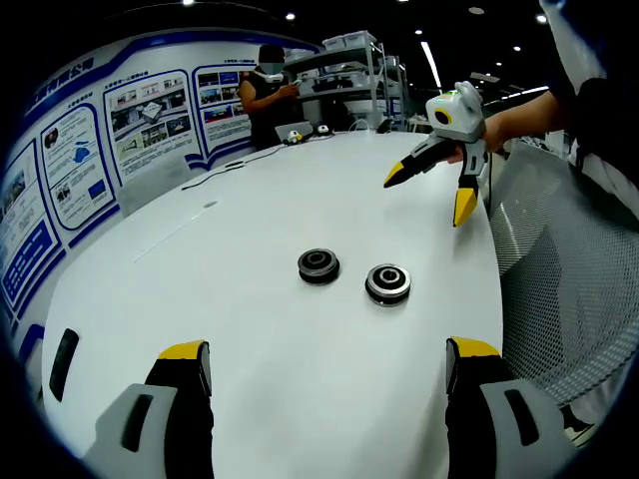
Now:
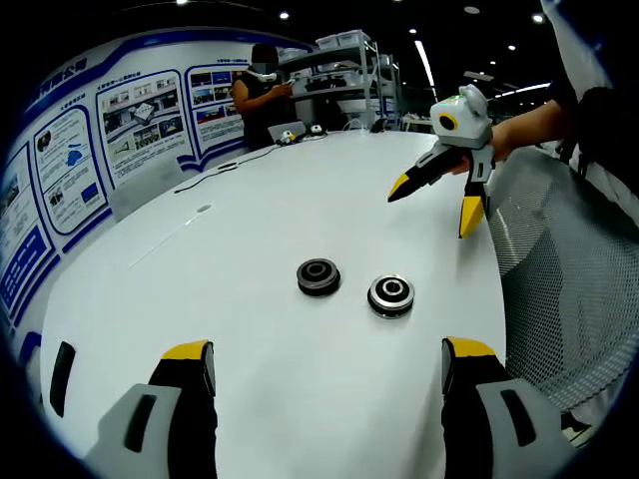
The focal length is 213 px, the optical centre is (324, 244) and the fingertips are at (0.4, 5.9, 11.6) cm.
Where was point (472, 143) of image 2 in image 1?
[466, 137]
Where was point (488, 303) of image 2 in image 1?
[484, 291]
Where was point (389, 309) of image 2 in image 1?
[387, 297]
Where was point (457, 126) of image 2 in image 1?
[452, 120]
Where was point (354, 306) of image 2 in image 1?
[353, 295]
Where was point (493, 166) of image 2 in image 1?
[486, 159]
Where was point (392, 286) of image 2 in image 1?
[389, 274]
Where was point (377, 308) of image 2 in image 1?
[375, 296]
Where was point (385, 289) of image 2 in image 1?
[382, 277]
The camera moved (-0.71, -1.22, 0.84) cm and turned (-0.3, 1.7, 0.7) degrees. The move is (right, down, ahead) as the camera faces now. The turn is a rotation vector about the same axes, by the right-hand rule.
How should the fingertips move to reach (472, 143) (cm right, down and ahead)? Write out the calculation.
Same point in image 1: (466, 137)
Lens distortion: too large to triangulate
Depth by eye ≈ 18.4 cm
Right of the camera ≈ 17.4 cm
Down from the camera ≈ -12.0 cm
From the fingertips = (right, down, depth) - fingertips = (17.4, -12.0, 18.4) - (0.4, 5.9, 11.6) = (17.0, -17.9, 6.8) cm
Would closing now pinch that exact spot? no
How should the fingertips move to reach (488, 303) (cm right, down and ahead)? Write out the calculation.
Same point in image 1: (484, 291)
Lens distortion: too large to triangulate
Depth by eye ≈ 16.4 cm
Right of the camera ≈ 16.8 cm
Down from the camera ≈ 6.0 cm
From the fingertips = (right, down, depth) - fingertips = (16.8, 6.0, 16.4) - (0.4, 5.9, 11.6) = (16.4, 0.1, 4.8) cm
Would closing now pinch that exact spot? no
